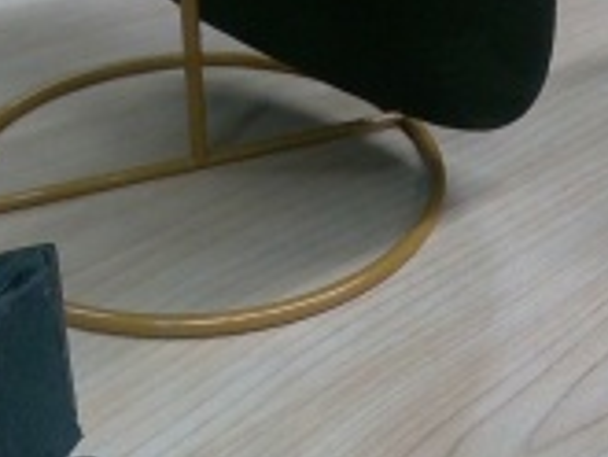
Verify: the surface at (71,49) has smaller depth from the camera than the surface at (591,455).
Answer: no
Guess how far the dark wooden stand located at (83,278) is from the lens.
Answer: This photo doesn't show any dark wooden stand.
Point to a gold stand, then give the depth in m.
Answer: (193,204), 0.256 metres
